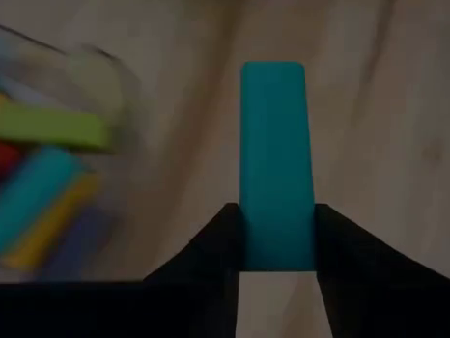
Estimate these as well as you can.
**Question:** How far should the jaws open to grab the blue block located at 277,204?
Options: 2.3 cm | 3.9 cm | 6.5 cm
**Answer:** 2.3 cm

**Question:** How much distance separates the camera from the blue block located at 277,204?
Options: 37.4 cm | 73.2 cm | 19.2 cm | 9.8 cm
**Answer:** 9.8 cm

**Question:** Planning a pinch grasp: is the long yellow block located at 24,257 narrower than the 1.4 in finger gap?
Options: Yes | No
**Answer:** Yes

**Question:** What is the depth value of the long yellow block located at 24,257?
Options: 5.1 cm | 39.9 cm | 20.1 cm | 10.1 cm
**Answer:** 20.1 cm

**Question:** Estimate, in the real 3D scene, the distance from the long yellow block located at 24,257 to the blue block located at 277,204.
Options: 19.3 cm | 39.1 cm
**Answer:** 19.3 cm

